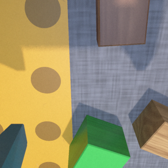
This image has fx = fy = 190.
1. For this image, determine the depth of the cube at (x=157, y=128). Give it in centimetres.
That's 14.6 centimetres.
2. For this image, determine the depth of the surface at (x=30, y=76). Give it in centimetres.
That's 15.8 centimetres.
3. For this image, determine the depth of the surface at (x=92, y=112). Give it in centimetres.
That's 17.5 centimetres.
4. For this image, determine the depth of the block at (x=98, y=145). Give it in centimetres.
That's 14.8 centimetres.
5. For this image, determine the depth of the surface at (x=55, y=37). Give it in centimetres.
That's 14.2 centimetres.
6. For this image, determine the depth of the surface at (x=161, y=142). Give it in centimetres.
That's 15.2 centimetres.
